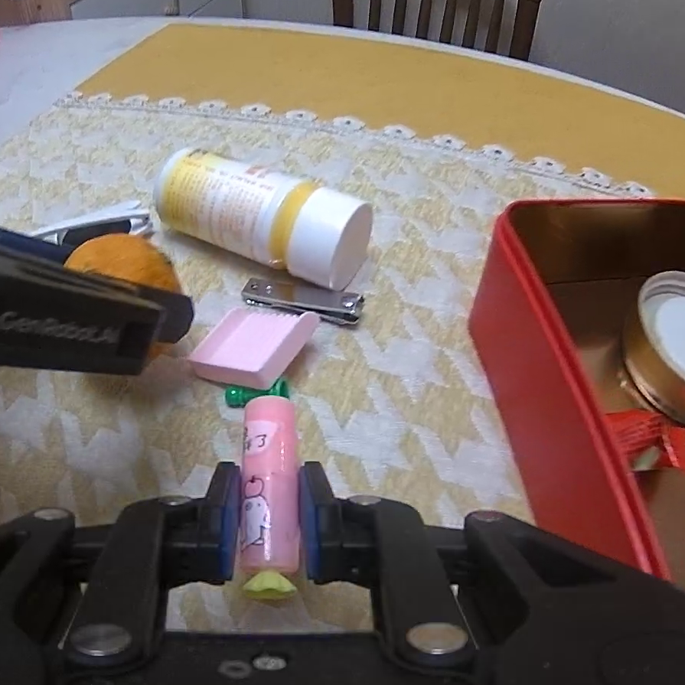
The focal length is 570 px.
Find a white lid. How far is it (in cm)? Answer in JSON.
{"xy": [327, 249], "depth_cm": 24.1}
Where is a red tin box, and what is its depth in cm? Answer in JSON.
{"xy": [565, 267], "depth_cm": 24.3}
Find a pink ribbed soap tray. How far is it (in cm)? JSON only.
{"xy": [251, 347], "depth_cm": 22.7}
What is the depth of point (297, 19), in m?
1.104
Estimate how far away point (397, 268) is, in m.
0.279
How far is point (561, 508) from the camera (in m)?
0.171
